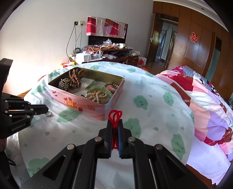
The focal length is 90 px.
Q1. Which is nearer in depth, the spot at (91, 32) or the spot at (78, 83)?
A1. spot at (78, 83)

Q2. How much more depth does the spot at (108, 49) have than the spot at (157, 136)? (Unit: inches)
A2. 42.8

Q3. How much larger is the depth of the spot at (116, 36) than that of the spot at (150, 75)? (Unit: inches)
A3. 41.9

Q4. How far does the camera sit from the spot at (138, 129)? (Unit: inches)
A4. 7.2

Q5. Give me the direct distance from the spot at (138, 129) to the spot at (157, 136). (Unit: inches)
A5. 1.9

